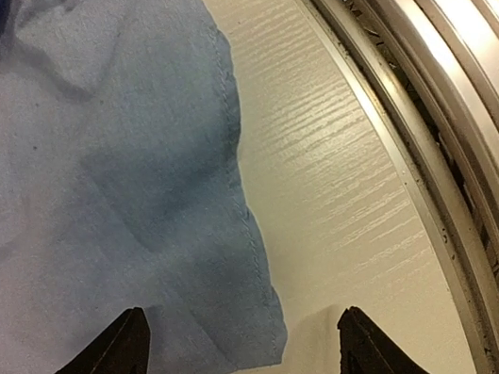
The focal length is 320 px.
Should an alarm that triggers when the metal rail at (459, 131) is left of the gripper in the camera view stay silent?
Answer:
yes
If the image were rotated a full 360 degrees, which side would the metal rail at (459, 131) be on, right or left?
Answer:
right
Would someone who claims the shirt at (91, 178) lies right of the image centre be mistaken?
Answer:
yes
